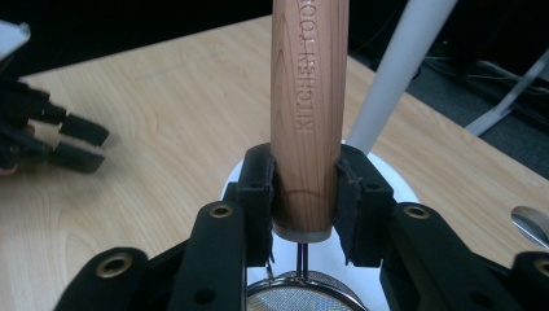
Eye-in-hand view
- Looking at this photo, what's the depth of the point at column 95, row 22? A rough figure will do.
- about 105 cm
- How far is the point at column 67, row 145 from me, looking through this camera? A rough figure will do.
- about 25 cm
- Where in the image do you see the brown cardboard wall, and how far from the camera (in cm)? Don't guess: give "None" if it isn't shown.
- None
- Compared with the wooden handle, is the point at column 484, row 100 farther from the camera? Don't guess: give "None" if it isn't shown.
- yes
